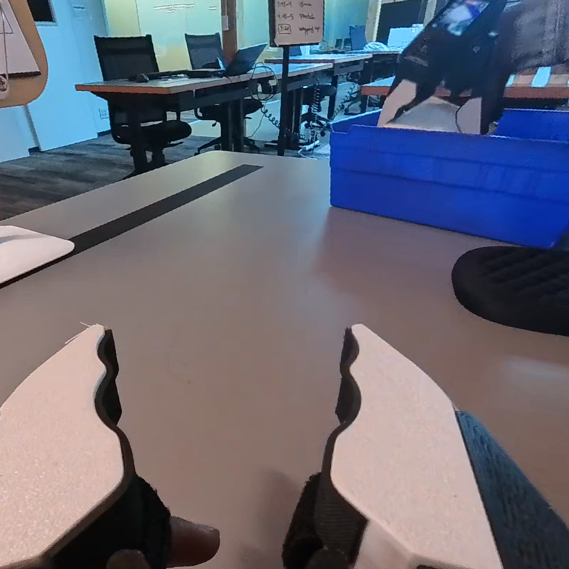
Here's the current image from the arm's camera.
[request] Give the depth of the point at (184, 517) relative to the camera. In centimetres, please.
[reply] Roughly 16.5 centimetres from the viewpoint.
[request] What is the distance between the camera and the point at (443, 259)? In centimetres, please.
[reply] Roughly 44.1 centimetres.
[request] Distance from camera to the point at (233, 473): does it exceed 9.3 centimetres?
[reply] yes
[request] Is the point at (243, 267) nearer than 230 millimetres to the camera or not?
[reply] no
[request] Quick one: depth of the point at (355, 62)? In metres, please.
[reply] The camera is 4.693 metres from the point at (355, 62).
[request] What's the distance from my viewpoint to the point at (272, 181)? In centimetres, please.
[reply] Close to 70.7 centimetres.
